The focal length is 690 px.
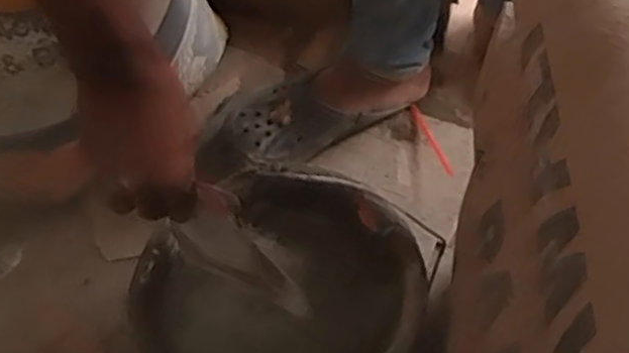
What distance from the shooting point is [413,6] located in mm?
717

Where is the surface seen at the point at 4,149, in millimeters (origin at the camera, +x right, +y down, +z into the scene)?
(-320, -27, 721)

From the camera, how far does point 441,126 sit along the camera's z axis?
0.839 metres

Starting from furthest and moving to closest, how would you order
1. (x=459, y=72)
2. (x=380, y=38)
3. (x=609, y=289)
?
(x=459, y=72), (x=380, y=38), (x=609, y=289)

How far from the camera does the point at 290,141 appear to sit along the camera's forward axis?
796 millimetres

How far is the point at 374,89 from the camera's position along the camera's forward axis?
2.564ft

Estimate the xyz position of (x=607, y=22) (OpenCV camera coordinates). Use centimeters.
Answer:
(13.5, -7.1, 31.5)

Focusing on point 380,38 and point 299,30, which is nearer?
point 380,38

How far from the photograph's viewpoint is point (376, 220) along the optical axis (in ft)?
2.098

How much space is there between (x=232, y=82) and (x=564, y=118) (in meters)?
0.619

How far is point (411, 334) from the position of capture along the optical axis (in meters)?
0.572

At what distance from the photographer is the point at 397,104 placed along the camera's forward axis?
828mm

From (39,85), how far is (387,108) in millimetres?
383

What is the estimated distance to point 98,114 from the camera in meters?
0.444

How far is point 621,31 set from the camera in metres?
0.307

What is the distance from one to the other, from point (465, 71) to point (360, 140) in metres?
0.171

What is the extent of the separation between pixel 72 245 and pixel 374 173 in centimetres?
36.0

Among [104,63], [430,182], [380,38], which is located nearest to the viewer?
[104,63]

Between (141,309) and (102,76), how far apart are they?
9.99 inches

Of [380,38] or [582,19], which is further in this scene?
[380,38]

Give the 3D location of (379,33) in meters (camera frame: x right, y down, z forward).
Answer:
(0.068, -0.149, 0.722)

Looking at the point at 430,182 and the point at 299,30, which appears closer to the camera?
the point at 430,182

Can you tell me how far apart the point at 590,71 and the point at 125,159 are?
0.949 ft
